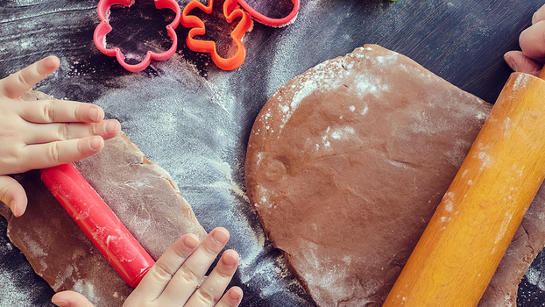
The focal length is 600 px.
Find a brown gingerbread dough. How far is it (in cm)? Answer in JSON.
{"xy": [376, 182], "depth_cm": 45.9}
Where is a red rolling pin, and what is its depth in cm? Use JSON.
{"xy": [98, 222], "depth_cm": 43.7}
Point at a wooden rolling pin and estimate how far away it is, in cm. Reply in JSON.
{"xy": [473, 225], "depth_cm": 40.8}
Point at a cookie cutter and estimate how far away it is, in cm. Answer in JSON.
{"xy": [128, 3], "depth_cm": 49.8}
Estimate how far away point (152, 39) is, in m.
0.50
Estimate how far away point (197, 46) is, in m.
0.49
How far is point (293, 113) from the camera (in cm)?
47.2
